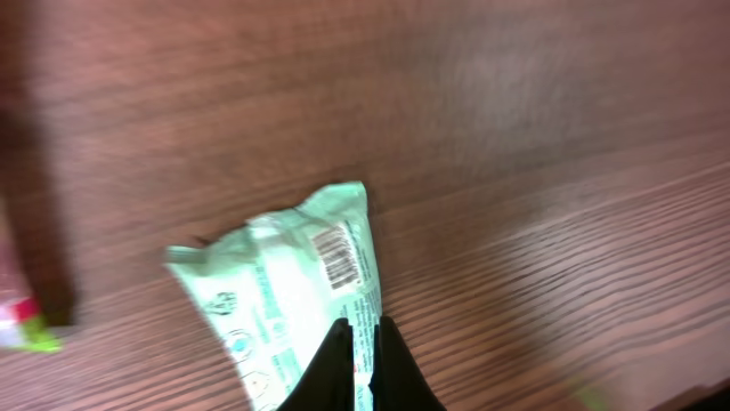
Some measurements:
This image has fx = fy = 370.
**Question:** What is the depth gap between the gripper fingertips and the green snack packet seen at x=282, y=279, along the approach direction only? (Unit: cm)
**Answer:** 5.2 centimetres.

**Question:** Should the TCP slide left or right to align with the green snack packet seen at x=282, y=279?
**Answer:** Left.

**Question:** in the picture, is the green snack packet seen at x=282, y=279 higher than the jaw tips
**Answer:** Yes.

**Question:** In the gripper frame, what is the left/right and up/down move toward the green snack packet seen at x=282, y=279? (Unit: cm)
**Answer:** Left 3.3 centimetres, down 2.1 centimetres.

